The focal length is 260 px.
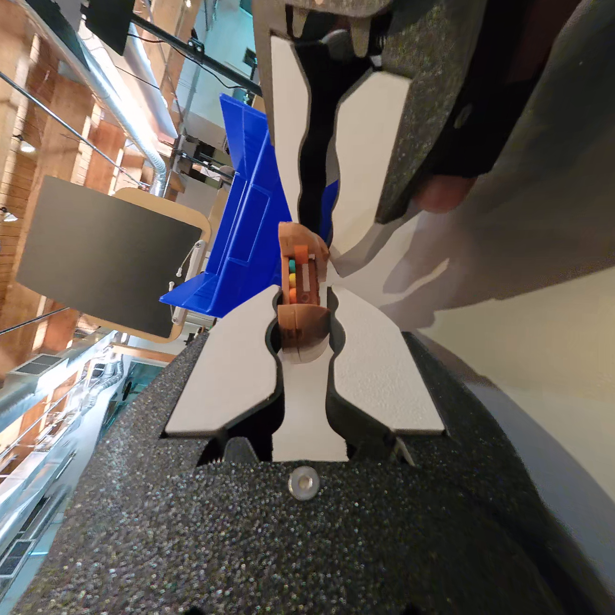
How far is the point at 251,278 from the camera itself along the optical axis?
27.9 centimetres

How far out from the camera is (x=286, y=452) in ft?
0.81

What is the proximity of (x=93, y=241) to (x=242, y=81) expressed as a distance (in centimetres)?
55.4

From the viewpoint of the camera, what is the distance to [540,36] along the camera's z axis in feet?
0.21

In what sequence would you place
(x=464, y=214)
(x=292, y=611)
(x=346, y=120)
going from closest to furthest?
1. (x=292, y=611)
2. (x=346, y=120)
3. (x=464, y=214)

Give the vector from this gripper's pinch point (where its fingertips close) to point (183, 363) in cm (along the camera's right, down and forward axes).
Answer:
(-3.9, 2.7, -6.3)

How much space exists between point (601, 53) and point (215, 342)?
0.600ft

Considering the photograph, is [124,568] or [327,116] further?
[327,116]

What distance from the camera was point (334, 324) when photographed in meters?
0.10

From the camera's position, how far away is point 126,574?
0.04 metres

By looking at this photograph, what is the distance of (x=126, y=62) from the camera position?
11.097ft

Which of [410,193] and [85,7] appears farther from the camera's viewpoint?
[85,7]

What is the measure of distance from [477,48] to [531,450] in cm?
11.2

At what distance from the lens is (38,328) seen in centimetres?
414.7

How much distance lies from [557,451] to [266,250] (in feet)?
0.83

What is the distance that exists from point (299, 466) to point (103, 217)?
78.2cm

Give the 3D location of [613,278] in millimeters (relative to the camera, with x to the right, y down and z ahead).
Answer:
(94, -9, 79)

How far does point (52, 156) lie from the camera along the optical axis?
347.9 centimetres

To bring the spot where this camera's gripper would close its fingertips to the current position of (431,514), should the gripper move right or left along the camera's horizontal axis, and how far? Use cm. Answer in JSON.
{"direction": "right", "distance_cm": 2.3}

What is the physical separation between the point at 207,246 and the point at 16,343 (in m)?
5.18

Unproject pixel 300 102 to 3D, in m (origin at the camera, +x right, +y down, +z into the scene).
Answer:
(-0.003, -0.079, 0.100)

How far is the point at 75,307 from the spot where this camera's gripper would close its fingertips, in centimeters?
74.9

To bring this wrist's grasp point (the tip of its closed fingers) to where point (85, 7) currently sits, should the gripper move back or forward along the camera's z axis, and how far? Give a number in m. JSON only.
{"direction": "forward", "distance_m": 0.399}

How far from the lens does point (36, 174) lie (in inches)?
135.65

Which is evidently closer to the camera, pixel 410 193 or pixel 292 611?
pixel 292 611

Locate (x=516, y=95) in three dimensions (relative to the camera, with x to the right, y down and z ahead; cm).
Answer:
(6.0, -6.1, 7.4)

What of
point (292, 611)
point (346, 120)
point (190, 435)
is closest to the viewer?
point (292, 611)
